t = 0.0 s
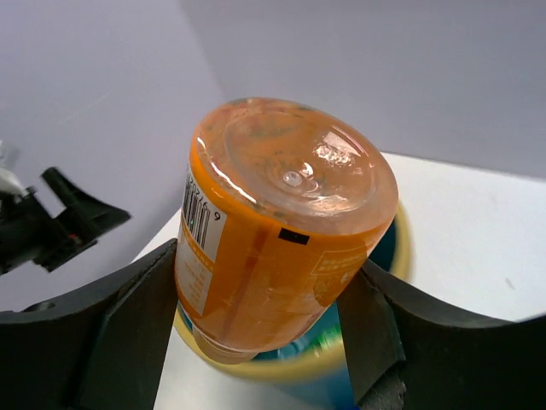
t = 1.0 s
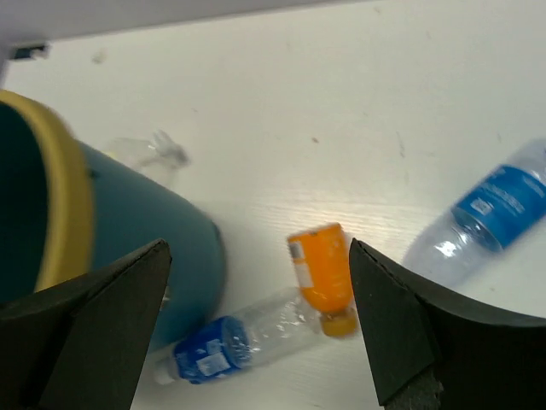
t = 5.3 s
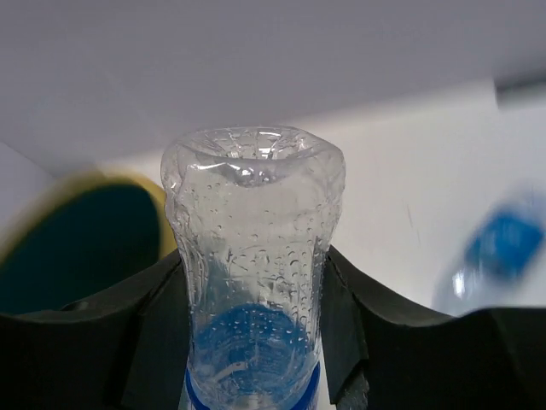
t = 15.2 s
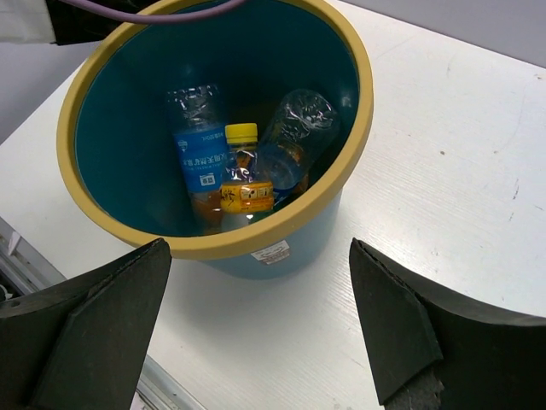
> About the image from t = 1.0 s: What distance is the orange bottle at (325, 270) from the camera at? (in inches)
Approx. 13.6 inches
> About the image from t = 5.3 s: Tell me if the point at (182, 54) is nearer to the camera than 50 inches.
Yes
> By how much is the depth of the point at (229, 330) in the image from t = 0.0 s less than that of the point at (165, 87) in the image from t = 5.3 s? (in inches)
20.1 inches
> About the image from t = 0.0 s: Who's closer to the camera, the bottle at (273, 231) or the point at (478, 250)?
The bottle at (273, 231)
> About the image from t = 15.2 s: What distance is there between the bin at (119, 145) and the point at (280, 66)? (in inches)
Approx. 7.5 inches
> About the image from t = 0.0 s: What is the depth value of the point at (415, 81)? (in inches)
Approx. 23.0 inches
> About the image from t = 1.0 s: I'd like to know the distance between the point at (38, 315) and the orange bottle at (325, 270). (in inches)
Approx. 11.7 inches
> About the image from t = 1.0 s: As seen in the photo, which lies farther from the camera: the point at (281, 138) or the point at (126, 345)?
The point at (281, 138)
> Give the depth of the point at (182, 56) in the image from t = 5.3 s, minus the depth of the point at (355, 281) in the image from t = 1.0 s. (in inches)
16.8 inches
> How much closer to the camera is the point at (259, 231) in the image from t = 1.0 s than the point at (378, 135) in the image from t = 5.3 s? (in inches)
5.2 inches
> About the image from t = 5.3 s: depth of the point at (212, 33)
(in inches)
Approx. 20.7 inches
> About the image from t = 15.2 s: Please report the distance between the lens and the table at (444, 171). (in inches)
Approx. 19.2 inches
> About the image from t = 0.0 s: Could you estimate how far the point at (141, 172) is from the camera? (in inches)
Approx. 31.8 inches
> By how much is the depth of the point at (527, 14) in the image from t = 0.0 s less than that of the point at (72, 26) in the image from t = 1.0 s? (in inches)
8.1 inches
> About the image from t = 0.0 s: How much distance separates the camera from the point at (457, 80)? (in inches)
Approx. 21.3 inches
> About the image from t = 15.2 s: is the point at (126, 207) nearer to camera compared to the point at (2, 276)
Yes
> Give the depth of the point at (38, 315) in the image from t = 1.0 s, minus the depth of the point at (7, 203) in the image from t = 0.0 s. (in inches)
-11.8 inches
